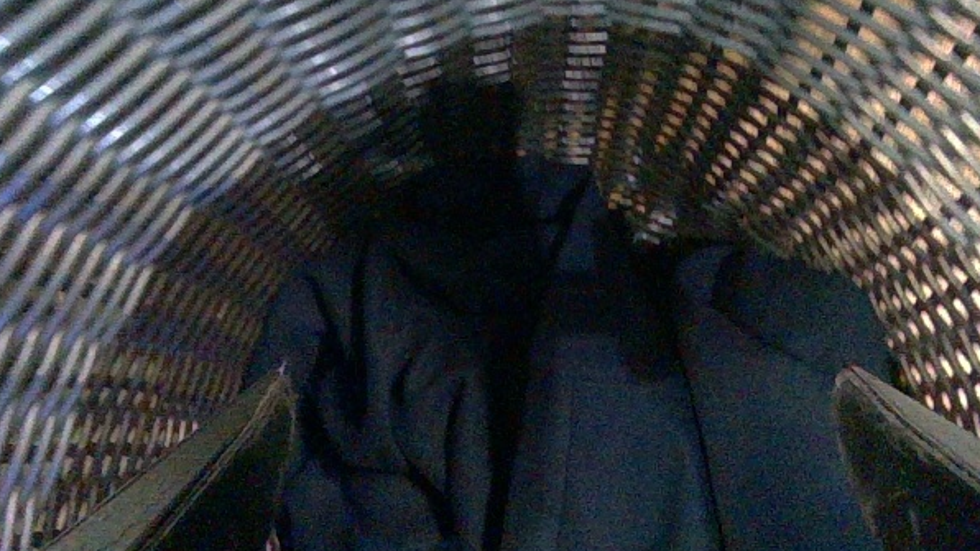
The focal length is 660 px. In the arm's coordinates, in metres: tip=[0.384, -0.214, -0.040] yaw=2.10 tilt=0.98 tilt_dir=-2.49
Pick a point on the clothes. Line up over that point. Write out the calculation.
Clothes: at (625, 495)
Going straight down, the gripper lands at: (591, 486)
Gap right in the picture ≈ 0.013 m
Gap up in the picture ≈ -0.003 m
Picture right, in the arm's axes = (cos(yaw), sin(yaw)) = (cos(2.10), sin(2.10)) = (-0.505, 0.863)
Picture up, in the arm's axes = (-sin(yaw), cos(yaw)) = (-0.863, -0.505)
Move = gap right × picture right + gap up × picture up = 0.013 × (-0.505, 0.863) + (-0.003) × (-0.863, -0.505) = (-0.004, 0.013) m
Goal = tip + move = (0.384, -0.214) + (-0.004, 0.013) = (0.380, -0.201) m
Length of the move = √((-0.004)² + 0.013²) = 0.014 m
Already lined up (within 0.02 m)? 0.014 < 0.02, so yes
